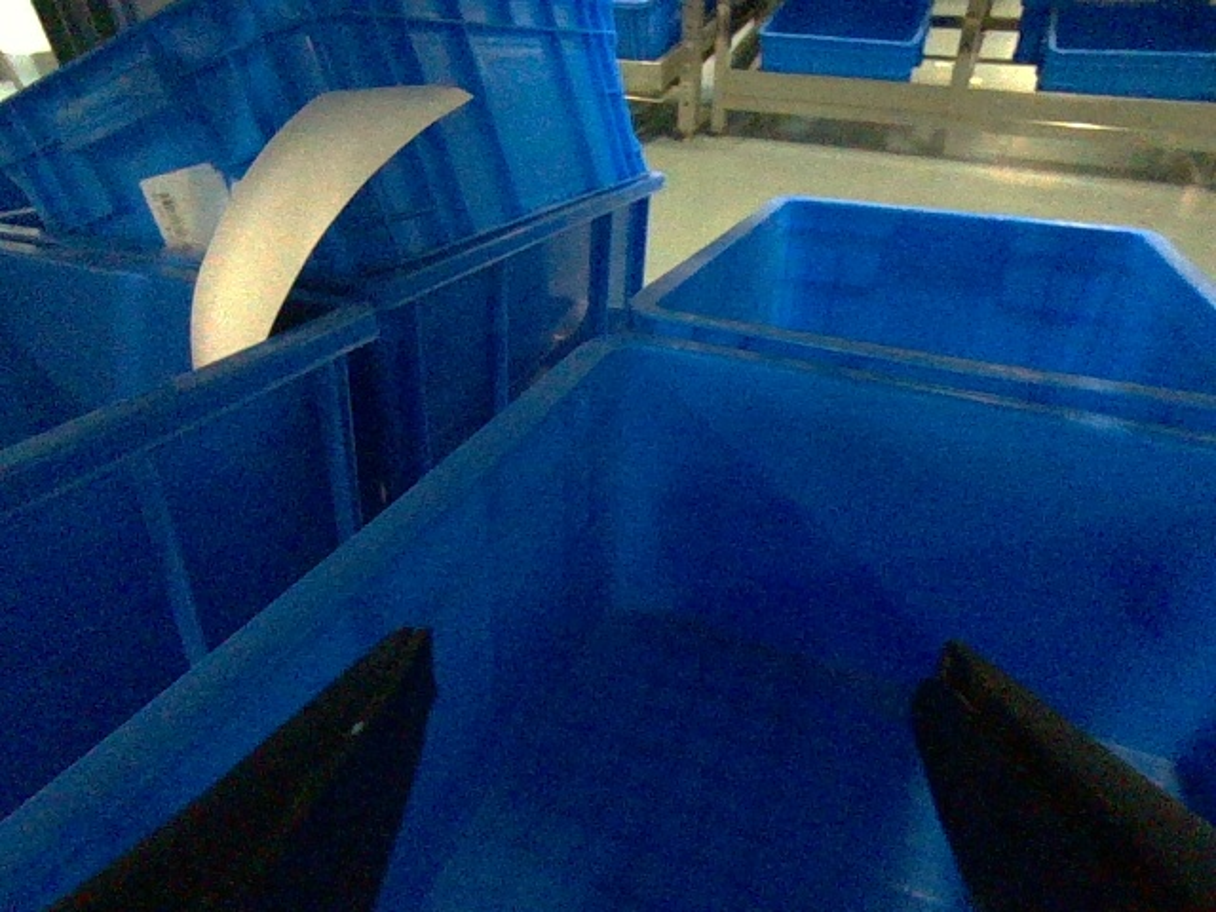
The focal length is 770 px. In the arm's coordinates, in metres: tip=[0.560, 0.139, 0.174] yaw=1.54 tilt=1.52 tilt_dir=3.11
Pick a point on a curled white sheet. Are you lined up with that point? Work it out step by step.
Curled white sheet: at (284, 211)
Where the gripper would land if lowered vertically: below the picture
Gap right in the picture: about -0.162 m
Gap up in the picture: about 0.289 m
Picture right, in the arm's axes = (cos(yaw), sin(yaw)) = (cos(1.54), sin(1.54)) = (0.031, 1.000)
Picture up, in the arm's axes = (-sin(yaw), cos(yaw)) = (-1.000, 0.031)
Move = gap right * picture right + gap up * picture up = -0.162 * (0.031, 1.000) + 0.289 * (-1.000, 0.031) = (-0.294, -0.153) m
New position = tip + move = (0.560, 0.139) + (-0.294, -0.153) = (0.266, -0.014) m
Distance to move = sqrt((-0.294)^2 + (-0.153)^2) = 0.331 m
Lined up (within 0.02 m)? 0.331 >= 0.02, so no
